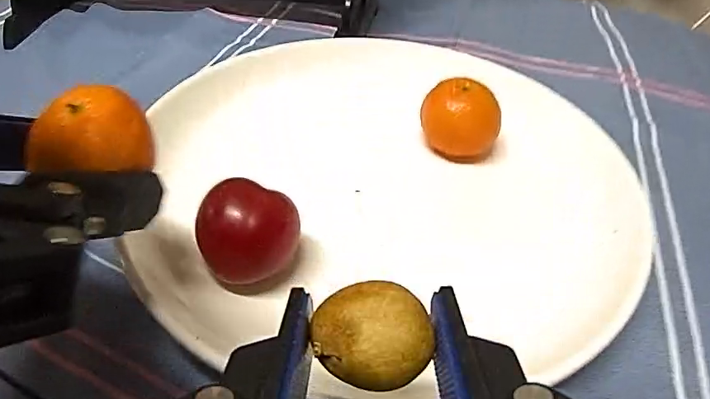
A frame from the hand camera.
Input: Would you need to subtract from the red apple at (246, 226)'s x-coordinate to reach the centre's x?
Output: No
Input: Nudging the white oval ceramic plate at (539, 233) so it sits nearer the image's vertical centre line means moving it which way, right or left?
Output: Left
Input: Suppose a robot drags the red apple at (246, 226) a little to the left. Relative to the image, is that away from the centre or toward the centre?
Output: Away from the centre
Input: Taking min over x of the image's centre point and the white oval ceramic plate at (539, 233), which would be picked, the object or the centre?
Output: The centre
